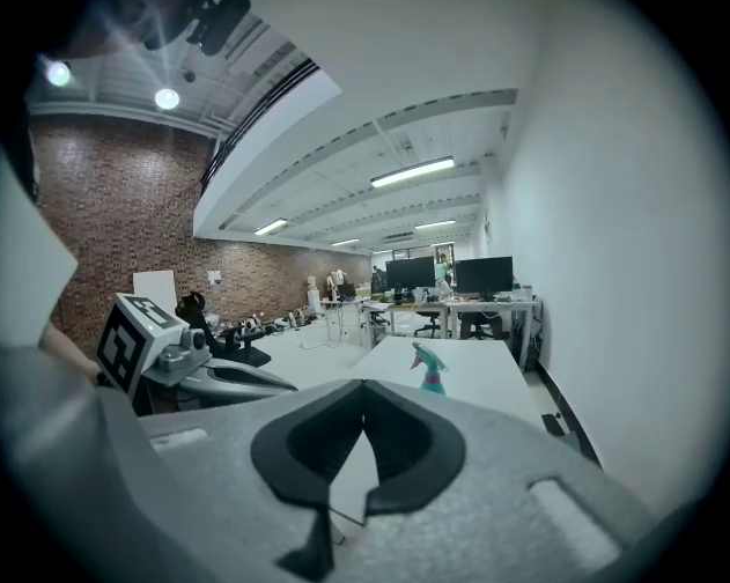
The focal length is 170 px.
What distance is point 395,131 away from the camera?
1690mm

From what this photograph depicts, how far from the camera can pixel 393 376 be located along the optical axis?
0.568 metres

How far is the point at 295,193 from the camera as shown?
117.06 inches

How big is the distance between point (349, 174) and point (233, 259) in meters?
3.446

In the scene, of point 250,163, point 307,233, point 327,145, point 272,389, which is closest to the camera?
point 272,389

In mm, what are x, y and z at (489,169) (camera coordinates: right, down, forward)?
(1937, -1903, 2039)

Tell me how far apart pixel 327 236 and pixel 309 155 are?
3.445m

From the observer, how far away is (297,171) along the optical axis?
2.109 m

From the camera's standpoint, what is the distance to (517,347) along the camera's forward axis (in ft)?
5.096

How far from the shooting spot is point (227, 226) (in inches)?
132.07

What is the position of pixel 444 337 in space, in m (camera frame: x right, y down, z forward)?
(0.843, 0.483, 1.718)

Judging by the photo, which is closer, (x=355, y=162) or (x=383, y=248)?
(x=355, y=162)

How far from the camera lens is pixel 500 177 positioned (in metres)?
1.931

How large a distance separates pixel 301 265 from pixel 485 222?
529.8cm

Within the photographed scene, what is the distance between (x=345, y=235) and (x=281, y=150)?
4.050m

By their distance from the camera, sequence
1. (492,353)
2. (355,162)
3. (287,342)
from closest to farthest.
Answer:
1. (492,353)
2. (355,162)
3. (287,342)

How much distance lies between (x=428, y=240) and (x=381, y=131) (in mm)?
4109

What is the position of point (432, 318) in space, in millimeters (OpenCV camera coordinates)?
(1128, 457, 2805)

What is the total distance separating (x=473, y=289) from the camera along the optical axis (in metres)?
1.667

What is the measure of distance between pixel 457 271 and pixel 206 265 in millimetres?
4834

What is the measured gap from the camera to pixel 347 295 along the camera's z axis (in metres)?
2.803

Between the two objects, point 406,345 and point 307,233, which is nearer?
point 406,345

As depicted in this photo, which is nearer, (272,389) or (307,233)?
(272,389)
